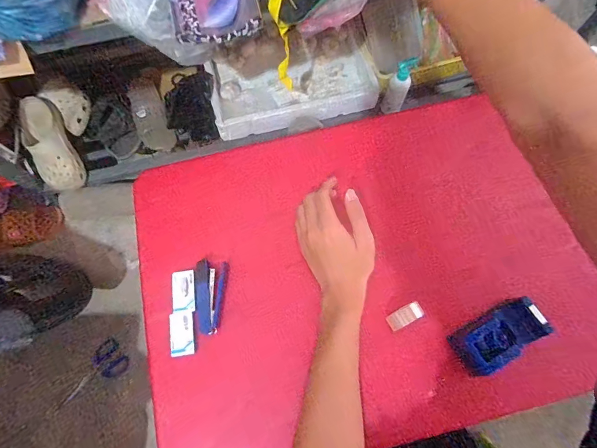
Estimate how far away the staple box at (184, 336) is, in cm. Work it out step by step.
Edges: (180, 311), (183, 356)
Physical size ≈ 5.9 cm
Size in the image = √((183 - 180)² + (356 - 311)²) = 45 px
Focal length ≈ 350 px
Distance from the camera = focal length · physical size / size in the image = 350 · 5.9 / 45 = 45.9 cm
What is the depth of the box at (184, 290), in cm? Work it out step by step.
Edges: (182, 270), (183, 310)
Physical size ≈ 5.3 cm
Size in the image = √((183 - 182)² + (310 - 270)²) = 40 px
Distance from the camera = focal length · physical size / size in the image = 350 · 5.3 / 40 = 46.4 cm
